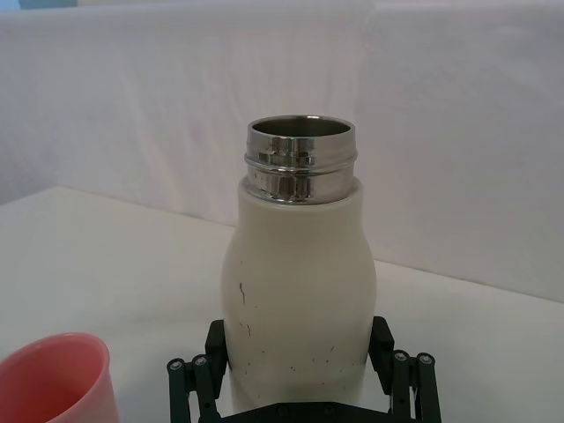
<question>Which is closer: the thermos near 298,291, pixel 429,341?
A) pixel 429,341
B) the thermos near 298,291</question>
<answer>B) the thermos near 298,291</answer>
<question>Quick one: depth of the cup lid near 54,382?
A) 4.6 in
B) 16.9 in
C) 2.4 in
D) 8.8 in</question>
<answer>D) 8.8 in</answer>
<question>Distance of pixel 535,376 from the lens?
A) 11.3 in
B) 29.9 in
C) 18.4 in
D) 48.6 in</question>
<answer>A) 11.3 in</answer>
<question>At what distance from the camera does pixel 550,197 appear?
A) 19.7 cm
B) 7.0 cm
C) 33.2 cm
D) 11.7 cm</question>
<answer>C) 33.2 cm</answer>
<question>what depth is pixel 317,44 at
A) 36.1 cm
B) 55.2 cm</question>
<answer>A) 36.1 cm</answer>
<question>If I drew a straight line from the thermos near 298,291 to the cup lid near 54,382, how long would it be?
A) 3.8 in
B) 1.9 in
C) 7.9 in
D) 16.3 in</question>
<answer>C) 7.9 in</answer>
